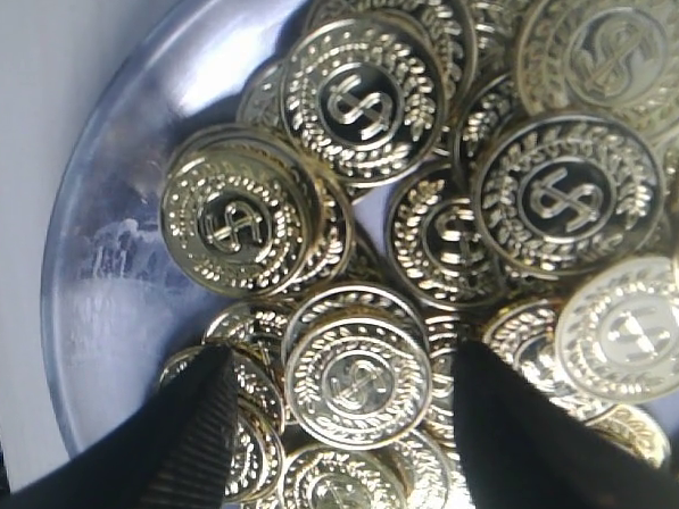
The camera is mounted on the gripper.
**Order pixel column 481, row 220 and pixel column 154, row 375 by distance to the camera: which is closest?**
Pixel column 481, row 220.

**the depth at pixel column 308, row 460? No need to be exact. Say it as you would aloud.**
One hundred forty-two millimetres.

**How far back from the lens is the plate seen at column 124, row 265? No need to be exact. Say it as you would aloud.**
One hundred thirty-four millimetres.

